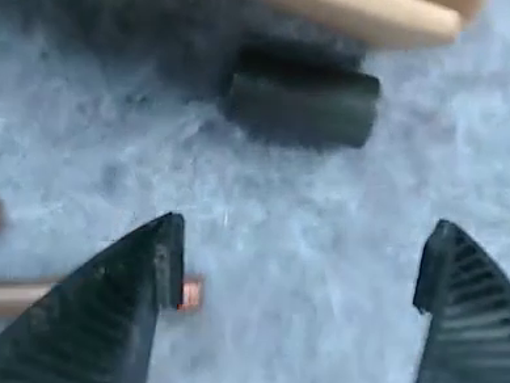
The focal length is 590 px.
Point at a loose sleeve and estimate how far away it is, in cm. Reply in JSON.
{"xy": [304, 100], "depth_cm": 13.5}
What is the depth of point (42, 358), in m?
0.085
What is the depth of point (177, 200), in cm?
15.3
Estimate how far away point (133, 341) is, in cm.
9.2
